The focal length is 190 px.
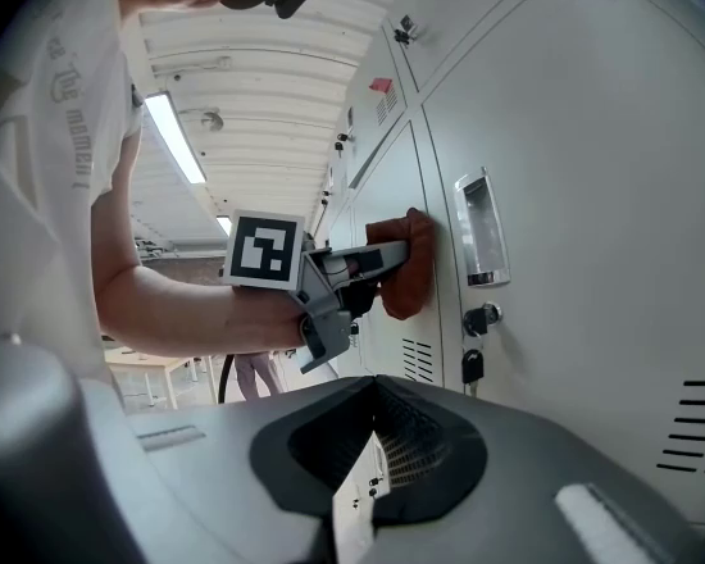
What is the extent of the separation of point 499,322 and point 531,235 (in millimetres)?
71

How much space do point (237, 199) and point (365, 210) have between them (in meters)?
3.241

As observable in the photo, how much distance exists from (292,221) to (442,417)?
16.8 cm

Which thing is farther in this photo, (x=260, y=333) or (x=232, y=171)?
(x=232, y=171)

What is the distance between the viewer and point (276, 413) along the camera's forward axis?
0.065 metres

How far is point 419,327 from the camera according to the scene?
0.231m

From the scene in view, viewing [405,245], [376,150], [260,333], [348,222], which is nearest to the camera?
[260,333]

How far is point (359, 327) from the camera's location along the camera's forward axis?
17.73 inches

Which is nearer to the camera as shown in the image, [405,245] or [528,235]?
[528,235]

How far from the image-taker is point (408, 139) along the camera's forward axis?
233 millimetres

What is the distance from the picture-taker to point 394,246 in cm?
20.4

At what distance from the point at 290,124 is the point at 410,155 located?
6.766 ft

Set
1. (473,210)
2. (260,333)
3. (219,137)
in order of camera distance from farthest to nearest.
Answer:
(219,137), (260,333), (473,210)

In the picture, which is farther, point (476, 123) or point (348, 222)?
point (348, 222)

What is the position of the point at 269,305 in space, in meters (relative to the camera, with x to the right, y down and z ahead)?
(-0.078, 0.022, 0.176)

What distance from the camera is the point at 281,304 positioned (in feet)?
0.584

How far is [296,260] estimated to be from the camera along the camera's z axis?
0.535 feet

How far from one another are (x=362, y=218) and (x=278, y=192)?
2.921 meters

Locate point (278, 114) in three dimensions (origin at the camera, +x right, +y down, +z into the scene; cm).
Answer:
(-72.7, -154.9, 144.9)

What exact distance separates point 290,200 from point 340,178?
284.5cm

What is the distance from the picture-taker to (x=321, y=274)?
17.1 cm

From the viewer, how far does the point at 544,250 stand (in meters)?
0.091

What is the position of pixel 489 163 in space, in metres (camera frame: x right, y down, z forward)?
(0.112, -0.102, 0.124)
